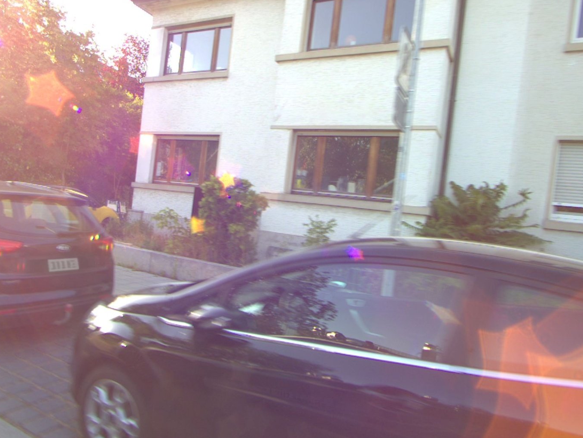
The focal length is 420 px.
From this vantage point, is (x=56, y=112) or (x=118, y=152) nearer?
(x=56, y=112)

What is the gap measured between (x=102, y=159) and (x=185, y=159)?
5160 mm

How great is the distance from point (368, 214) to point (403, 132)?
3053 mm

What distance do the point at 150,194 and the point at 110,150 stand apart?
8.00 metres

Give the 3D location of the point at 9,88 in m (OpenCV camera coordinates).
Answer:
(-9.54, -4.24, 13.93)

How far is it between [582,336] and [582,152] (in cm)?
641

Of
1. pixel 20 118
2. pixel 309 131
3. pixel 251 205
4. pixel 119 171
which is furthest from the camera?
pixel 119 171

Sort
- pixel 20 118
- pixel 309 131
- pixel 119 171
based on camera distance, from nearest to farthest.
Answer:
pixel 309 131
pixel 20 118
pixel 119 171

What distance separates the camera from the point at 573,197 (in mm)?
7730

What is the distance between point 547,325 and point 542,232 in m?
5.89

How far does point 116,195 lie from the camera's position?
58.0ft

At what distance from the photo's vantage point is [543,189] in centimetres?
783

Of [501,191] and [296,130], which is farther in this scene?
[296,130]

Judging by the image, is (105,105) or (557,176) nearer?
(557,176)

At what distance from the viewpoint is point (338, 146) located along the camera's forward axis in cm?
1351

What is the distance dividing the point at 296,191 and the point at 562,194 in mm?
4987

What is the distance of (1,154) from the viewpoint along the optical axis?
1437 cm

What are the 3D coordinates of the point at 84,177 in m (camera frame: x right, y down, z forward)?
(-9.28, -1.78, 18.61)

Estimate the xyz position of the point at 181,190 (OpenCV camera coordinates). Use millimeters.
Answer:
(-3049, -746, 11528)

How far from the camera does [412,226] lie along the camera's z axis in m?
8.14

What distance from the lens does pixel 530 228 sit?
23.6 feet

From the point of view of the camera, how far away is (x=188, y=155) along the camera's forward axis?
13.9m

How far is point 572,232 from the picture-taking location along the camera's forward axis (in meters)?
7.62
